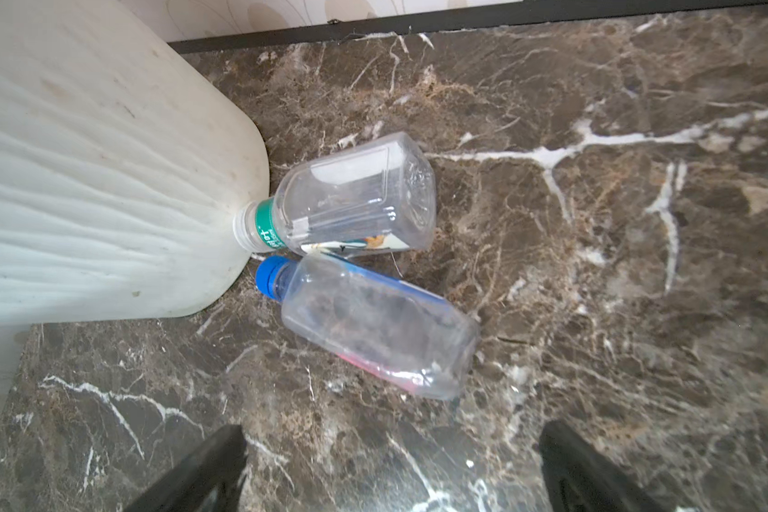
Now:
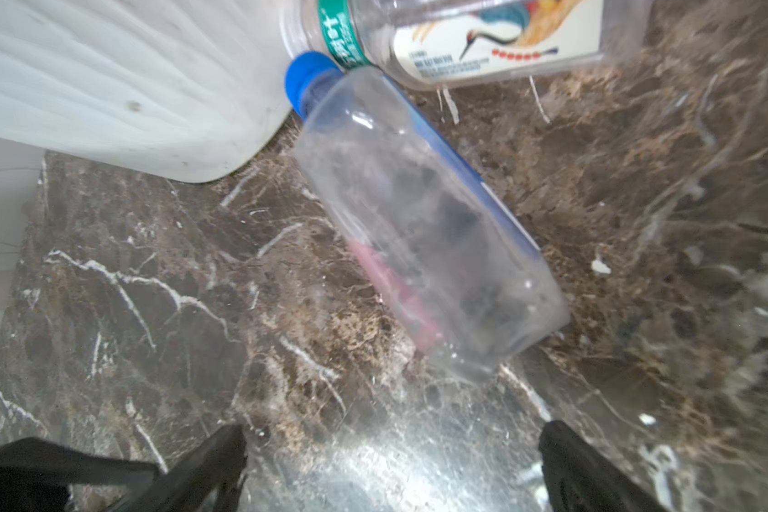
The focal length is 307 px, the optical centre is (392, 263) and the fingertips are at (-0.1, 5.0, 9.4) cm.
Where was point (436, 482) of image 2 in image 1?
out of view
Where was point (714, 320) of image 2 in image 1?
[494, 395]
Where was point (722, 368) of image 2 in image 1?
[501, 425]
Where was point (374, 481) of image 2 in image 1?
out of view
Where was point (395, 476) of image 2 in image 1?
out of view
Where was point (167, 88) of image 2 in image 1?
[158, 280]
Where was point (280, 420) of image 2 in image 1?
[247, 502]
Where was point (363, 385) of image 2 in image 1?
[305, 465]
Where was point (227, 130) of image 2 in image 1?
[200, 288]
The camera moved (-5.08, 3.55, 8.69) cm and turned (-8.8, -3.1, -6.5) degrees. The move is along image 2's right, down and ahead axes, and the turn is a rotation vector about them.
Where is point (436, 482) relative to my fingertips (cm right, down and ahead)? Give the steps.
Match in image 1: out of view, so can't triangulate
Depth by eye ≈ 14.9 cm
Right of the camera ≈ 2.1 cm
Down from the camera ≈ 10.0 cm
Offset = (right, down, depth) − fingertips = (2.1, 10.0, 14.9) − (-0.1, 5.0, 9.4) = (2.2, 5.0, 5.5) cm
Would closing now pinch that exact spot? no
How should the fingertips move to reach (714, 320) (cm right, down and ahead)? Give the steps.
Match in image 1: (494, 395)
Lens distortion: small
Corrected for the turn = (494, 395) rotated by (8.8, 3.1, 6.5) degrees = (494, 355)
Disparity in x = 494 − 714 = -220 px
Pixels from centre = 494 − 392 = 102 px
Depth = (focal length × move right − pixels from centre × move ahead) / disparity = (307 × (-5.08) − 102 × 8.69) / (-220) = (-1559.56 − 886.38) / (-220) = -2445.94 / (-220) = 11.1 cm
Right of the camera ≈ 11.7 cm
Down from the camera ≈ 1.9 cm
Offset = (right, down, depth) − fingertips = (11.7, 1.9, 11.1) − (-0.1, 5.0, 9.4) = (11.8, -3.1, 1.7) cm
Would closing now pinch that exact spot? no
